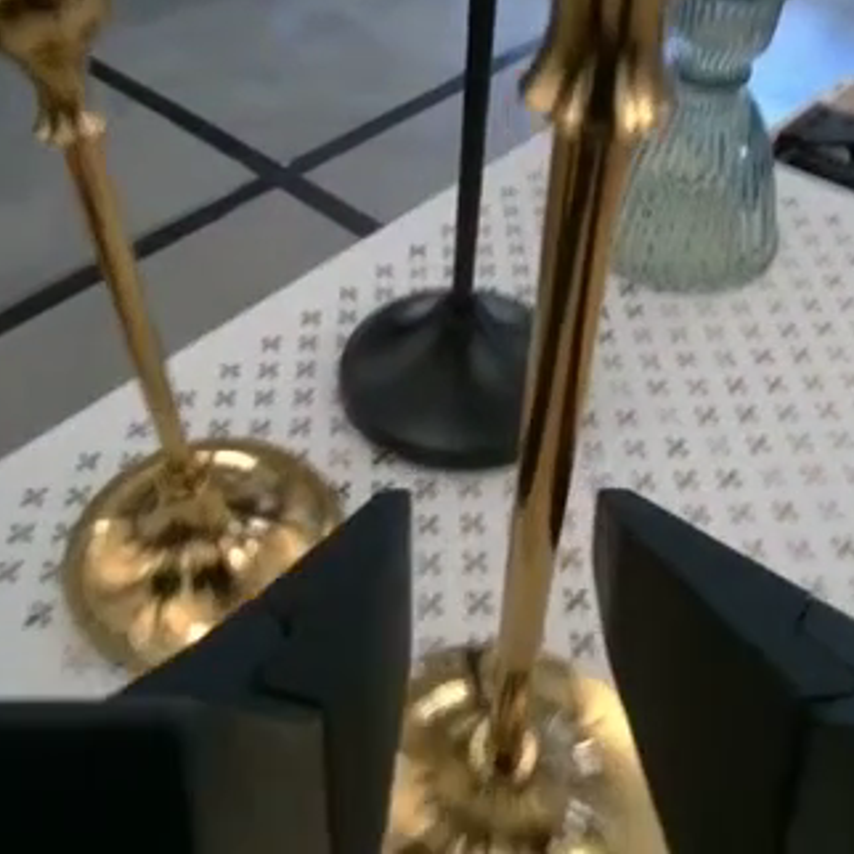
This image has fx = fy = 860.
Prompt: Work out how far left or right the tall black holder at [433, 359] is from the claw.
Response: Left: 10 mm

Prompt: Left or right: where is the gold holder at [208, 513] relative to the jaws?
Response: Left

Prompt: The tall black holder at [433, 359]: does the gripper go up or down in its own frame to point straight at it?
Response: Down

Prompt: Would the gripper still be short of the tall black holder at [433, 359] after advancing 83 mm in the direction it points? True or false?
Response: True

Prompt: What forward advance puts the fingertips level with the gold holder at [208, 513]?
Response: ~90 mm

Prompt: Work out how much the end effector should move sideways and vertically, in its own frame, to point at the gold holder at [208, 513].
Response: Left: 65 mm, down: 45 mm

